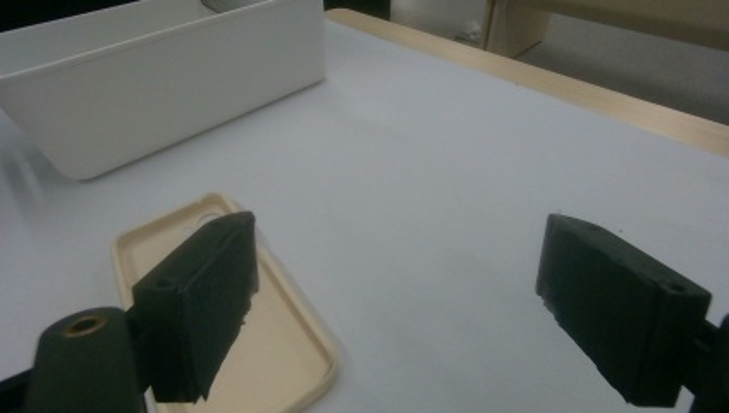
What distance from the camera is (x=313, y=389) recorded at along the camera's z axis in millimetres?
178

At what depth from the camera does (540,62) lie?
73.81 inches

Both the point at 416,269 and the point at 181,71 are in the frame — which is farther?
the point at 181,71

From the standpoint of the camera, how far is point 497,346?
192 mm

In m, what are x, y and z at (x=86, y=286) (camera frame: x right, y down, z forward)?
(-0.174, 0.051, 0.233)

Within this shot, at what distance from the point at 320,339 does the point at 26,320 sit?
0.177m

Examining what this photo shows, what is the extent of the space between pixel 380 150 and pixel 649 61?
7.025ft

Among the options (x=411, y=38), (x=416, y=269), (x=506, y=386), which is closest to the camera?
(x=506, y=386)

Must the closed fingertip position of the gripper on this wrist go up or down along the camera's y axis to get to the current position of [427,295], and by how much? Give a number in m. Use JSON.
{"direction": "down", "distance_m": 0.045}

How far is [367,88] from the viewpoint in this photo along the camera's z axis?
1.279ft

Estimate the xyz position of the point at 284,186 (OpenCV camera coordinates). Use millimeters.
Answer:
(-61, -15, 289)

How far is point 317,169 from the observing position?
30.2 centimetres

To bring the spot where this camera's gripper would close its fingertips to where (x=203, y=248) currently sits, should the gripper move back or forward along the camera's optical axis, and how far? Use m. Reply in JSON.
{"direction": "back", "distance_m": 0.036}

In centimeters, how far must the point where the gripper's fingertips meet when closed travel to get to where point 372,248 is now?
13.2

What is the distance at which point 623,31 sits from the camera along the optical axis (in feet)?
6.818

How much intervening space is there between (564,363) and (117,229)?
0.294 m

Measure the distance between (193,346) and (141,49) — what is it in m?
0.288

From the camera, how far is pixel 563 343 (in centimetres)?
19.2

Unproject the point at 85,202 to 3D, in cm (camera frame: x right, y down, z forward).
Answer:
(-21.6, -0.3, 28.8)

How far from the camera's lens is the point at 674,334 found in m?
0.064

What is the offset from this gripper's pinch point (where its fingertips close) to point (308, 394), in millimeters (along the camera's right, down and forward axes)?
(-35, 84, 65)

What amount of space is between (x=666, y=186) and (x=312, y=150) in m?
0.267

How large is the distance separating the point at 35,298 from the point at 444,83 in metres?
0.377

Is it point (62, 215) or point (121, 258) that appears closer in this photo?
point (121, 258)

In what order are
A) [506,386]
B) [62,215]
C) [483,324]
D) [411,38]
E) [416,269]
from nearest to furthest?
[506,386] → [483,324] → [416,269] → [62,215] → [411,38]

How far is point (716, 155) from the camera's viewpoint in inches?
11.11

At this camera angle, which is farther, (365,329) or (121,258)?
(121,258)
